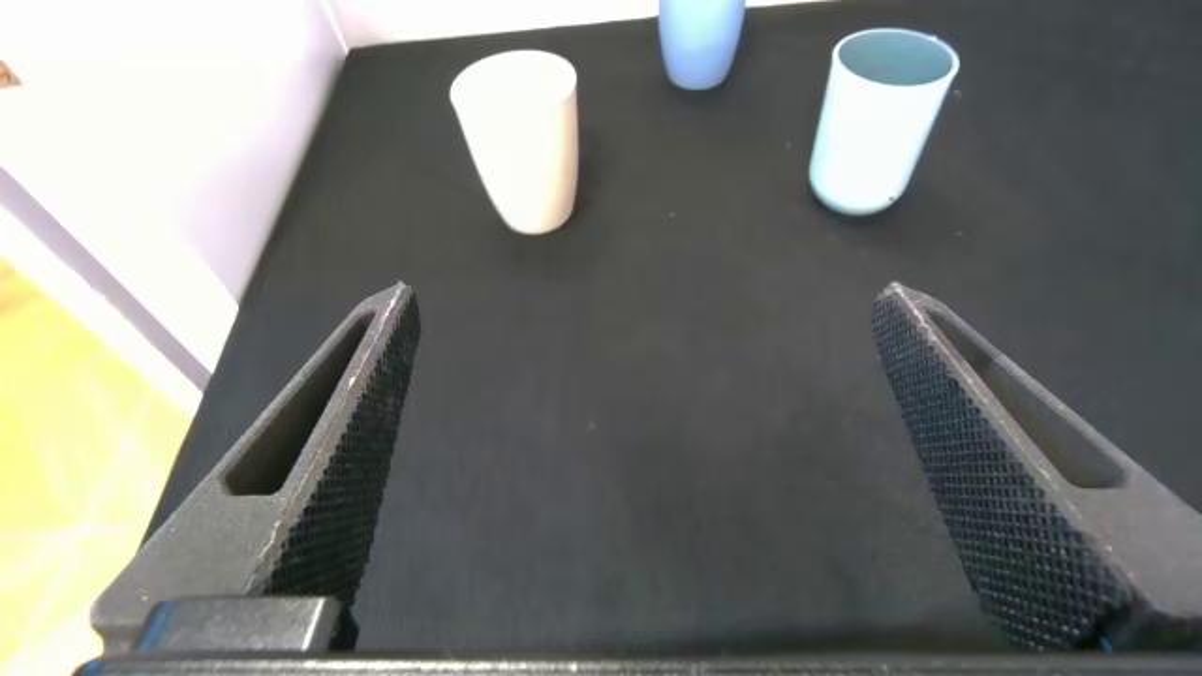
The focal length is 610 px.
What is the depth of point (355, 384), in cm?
10.0
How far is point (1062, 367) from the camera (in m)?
0.332
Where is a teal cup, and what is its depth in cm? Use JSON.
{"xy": [878, 119], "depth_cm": 36.4}
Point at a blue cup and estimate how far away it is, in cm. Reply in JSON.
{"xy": [699, 40], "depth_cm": 49.7}
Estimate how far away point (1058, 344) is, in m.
0.341
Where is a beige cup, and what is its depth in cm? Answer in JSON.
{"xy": [517, 139], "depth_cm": 36.8}
